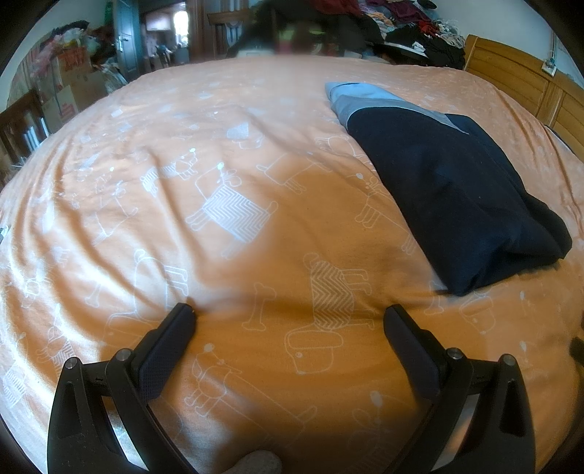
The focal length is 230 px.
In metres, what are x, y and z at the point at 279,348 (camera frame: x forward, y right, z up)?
(0.096, -0.008, -0.048)

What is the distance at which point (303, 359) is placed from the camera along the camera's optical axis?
0.093 m

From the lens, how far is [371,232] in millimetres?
134

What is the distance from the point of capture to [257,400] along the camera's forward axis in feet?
0.256

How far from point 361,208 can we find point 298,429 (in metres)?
0.135

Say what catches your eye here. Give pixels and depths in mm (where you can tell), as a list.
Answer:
- wooden headboard [526,84]
- folded dark navy garment [453,193]: 127 mm
- orange bedspread [218,218]: 144 mm

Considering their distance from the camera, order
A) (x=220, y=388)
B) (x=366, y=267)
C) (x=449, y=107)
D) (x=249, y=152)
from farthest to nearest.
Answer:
1. (x=449, y=107)
2. (x=249, y=152)
3. (x=366, y=267)
4. (x=220, y=388)

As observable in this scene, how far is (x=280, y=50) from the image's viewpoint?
1131 mm

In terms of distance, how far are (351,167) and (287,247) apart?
96 millimetres

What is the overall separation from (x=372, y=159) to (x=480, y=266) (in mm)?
131

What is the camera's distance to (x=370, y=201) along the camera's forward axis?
0.497 ft

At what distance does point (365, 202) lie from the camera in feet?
0.494

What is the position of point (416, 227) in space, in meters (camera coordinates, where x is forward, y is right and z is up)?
(0.136, 0.080, 0.010)

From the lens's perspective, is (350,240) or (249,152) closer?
(350,240)

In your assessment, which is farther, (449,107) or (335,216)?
(449,107)

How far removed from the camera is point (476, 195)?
0.132 meters

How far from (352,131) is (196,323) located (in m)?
0.228

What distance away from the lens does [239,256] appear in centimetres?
12.6
